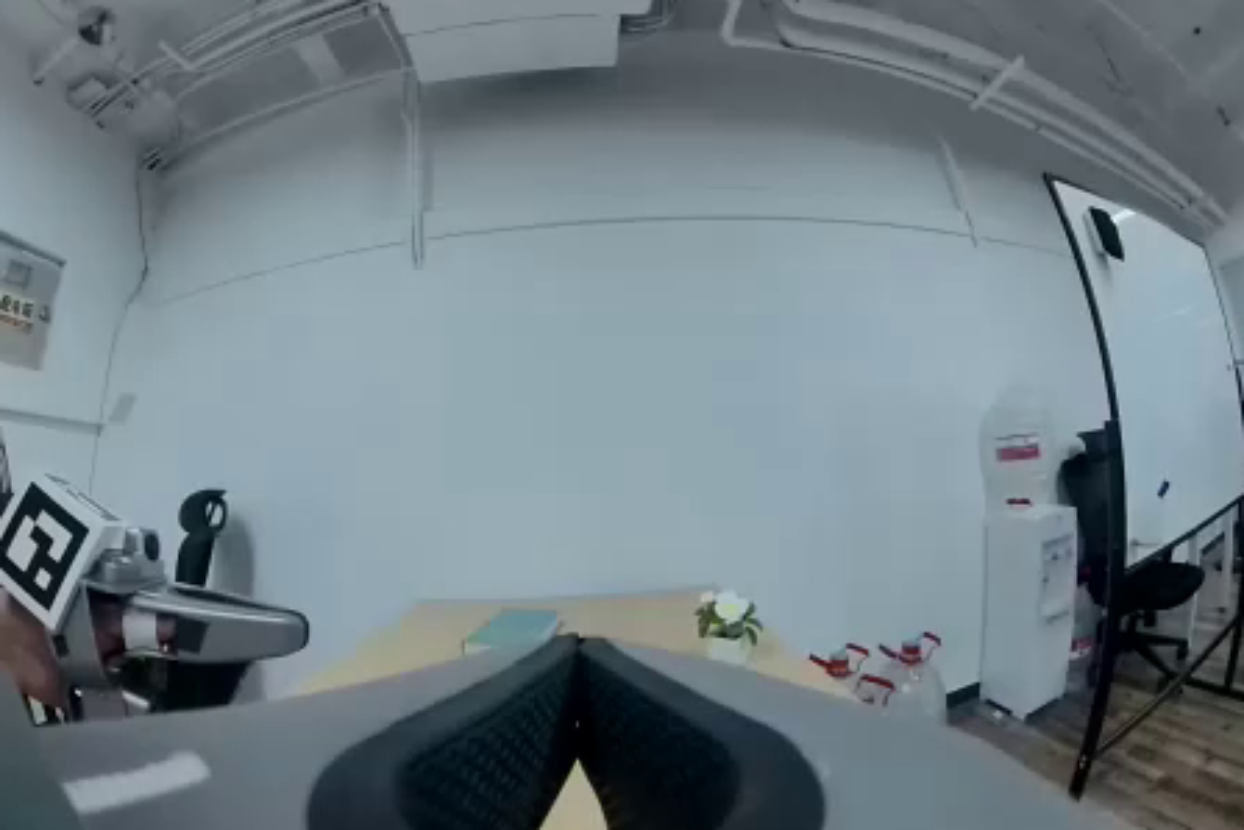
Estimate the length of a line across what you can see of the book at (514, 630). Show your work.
Real size ≈ 20.5 cm
Endpoints: (469, 635), (558, 626)
Size in the image = √((558 − 469)² + (635 − 626)²) = 89 px
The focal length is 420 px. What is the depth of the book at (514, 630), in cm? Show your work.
Depth = focal length × real size ÷ size in the image = 420 × 20.5 ÷ 89 = 96.7 cm
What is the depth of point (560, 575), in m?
1.37
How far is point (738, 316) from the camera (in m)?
1.44
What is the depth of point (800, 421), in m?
1.40
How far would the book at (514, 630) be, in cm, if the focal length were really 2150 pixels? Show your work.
Depth = focal length × real size ÷ size in the image = 2150 × 20.5 ÷ 89 = 495.2 cm
